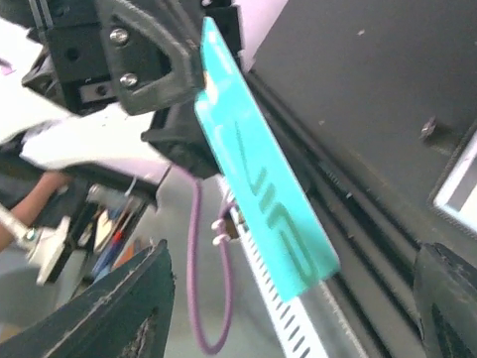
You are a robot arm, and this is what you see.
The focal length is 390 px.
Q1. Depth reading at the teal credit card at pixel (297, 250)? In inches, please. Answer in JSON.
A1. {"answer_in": 4.2}

